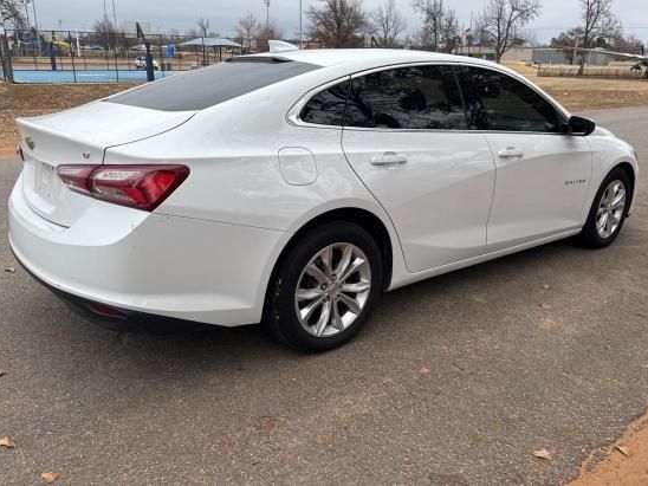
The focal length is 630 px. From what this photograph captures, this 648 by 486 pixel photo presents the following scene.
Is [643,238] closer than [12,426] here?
No

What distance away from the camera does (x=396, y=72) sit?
3774 mm

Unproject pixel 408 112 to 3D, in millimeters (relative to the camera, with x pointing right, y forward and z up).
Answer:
(508, 3768, 781)

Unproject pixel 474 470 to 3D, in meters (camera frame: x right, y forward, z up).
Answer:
(0.63, 2.63, -0.95)

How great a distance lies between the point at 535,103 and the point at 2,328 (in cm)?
386

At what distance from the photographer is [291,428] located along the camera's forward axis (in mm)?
2892

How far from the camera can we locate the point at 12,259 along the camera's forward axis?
4957 millimetres

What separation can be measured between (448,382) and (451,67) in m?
2.02

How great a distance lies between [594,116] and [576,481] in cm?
1829

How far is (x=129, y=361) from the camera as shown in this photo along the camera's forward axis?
136 inches

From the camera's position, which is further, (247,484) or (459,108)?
(459,108)

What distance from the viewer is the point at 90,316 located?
2.96 metres

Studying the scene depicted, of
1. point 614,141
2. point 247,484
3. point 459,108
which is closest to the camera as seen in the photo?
point 247,484

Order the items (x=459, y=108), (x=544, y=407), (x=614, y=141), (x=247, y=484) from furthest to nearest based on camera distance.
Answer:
1. (x=614, y=141)
2. (x=459, y=108)
3. (x=544, y=407)
4. (x=247, y=484)

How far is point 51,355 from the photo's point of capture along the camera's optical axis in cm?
349

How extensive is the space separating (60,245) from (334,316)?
1.47 metres

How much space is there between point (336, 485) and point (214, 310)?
40.0 inches

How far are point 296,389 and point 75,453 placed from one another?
1060mm

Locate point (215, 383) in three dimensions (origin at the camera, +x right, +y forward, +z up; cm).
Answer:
(-56, 325, -73)

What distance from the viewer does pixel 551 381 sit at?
332 cm

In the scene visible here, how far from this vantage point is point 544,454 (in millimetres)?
2728

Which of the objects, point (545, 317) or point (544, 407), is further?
point (545, 317)

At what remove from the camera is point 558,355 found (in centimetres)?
360
